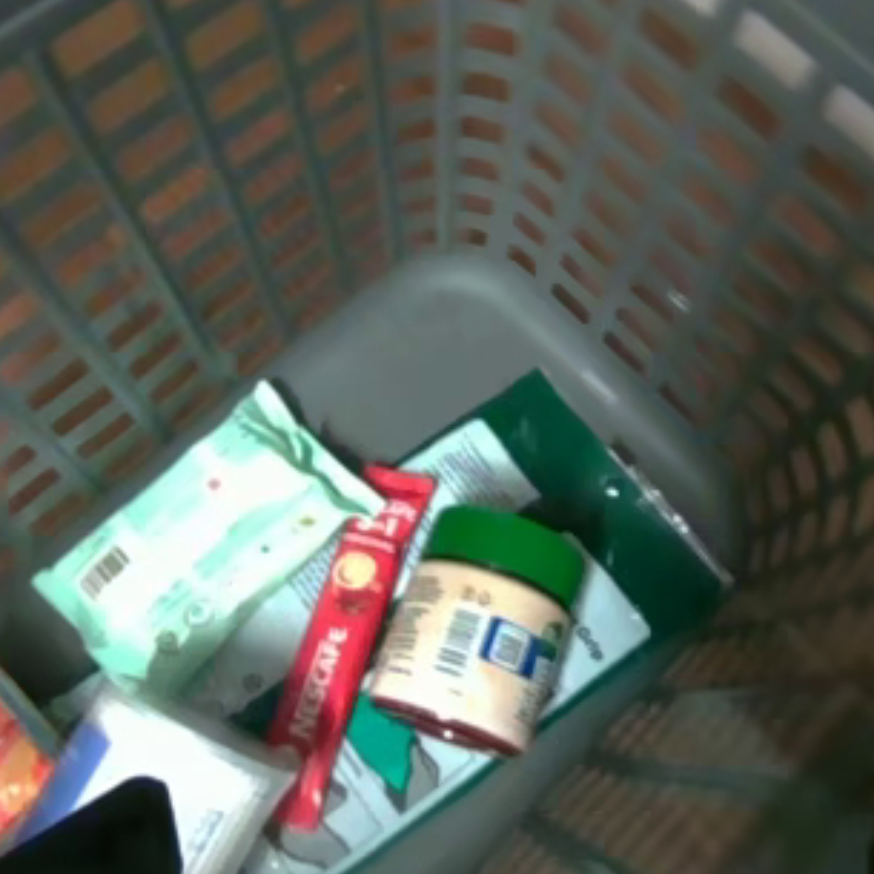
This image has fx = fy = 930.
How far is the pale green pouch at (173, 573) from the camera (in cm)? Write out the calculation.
Physical size ≈ 13.1 cm
Edges: (88, 652), (316, 442)
Apparent size = sqrt((316 - 88)^2 + (652 - 442)^2) = 310 px
Depth = focal length * physical size / apparent size = 930 * 13.1 / 310 = 39.3 cm
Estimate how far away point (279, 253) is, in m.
0.39
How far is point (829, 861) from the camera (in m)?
0.17
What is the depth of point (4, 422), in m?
0.33
